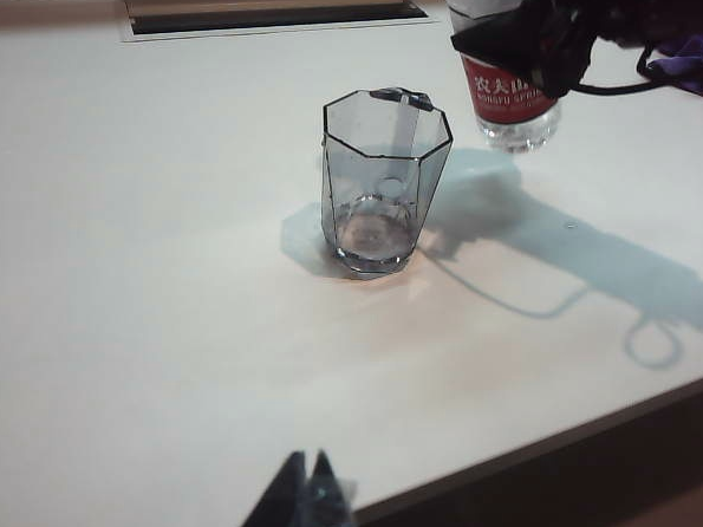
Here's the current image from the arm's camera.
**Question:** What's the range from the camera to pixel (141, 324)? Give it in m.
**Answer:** about 0.330 m

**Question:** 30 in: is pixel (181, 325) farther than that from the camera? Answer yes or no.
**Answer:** no

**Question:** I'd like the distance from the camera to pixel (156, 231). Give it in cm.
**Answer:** about 38.9 cm

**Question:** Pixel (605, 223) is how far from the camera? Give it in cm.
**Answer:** about 43.6 cm

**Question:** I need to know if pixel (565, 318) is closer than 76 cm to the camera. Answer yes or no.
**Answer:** yes

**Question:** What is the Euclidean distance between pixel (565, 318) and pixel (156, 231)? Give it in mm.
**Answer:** about 292 mm

